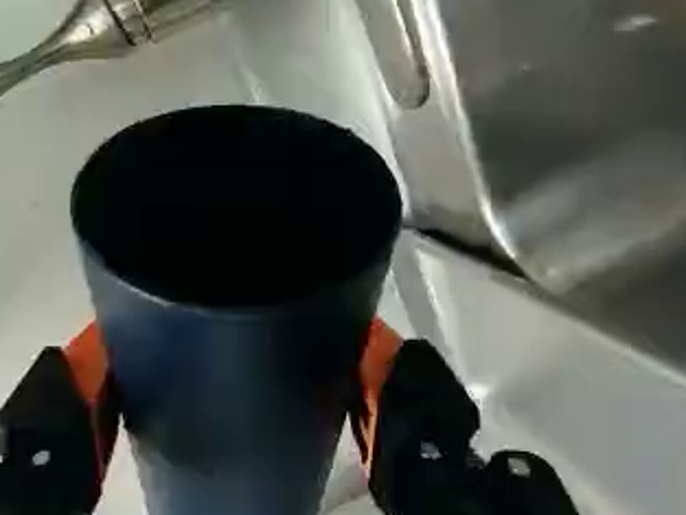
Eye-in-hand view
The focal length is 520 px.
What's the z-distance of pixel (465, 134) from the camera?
363 mm
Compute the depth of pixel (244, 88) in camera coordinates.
431 mm
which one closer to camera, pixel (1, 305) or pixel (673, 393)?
Pixel (673, 393)
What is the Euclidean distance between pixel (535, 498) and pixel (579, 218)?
287 mm
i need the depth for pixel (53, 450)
113 mm
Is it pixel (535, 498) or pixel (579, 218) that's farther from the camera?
Pixel (579, 218)
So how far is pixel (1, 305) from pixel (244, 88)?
286 mm
